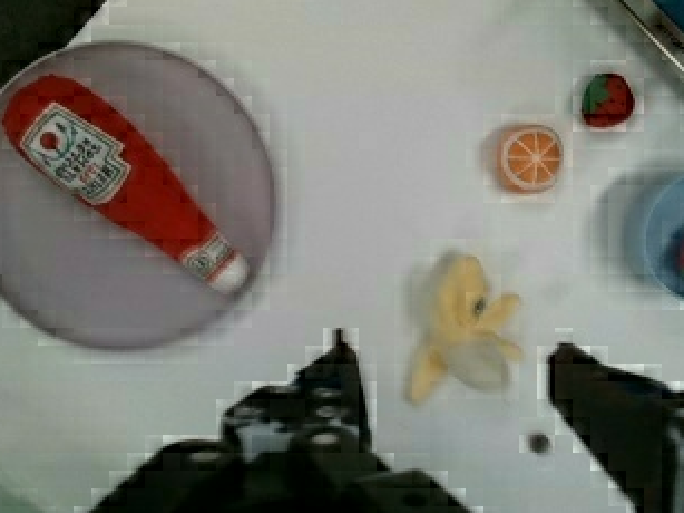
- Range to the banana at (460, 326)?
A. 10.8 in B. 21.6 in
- B. 21.6 in
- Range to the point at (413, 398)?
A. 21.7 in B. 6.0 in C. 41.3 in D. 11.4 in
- A. 21.7 in
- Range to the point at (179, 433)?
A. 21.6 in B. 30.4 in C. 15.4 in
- A. 21.6 in
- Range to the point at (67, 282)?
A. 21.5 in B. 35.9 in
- A. 21.5 in
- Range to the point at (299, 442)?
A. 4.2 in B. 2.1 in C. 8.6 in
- A. 4.2 in
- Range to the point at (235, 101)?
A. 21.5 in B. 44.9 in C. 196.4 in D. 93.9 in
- A. 21.5 in
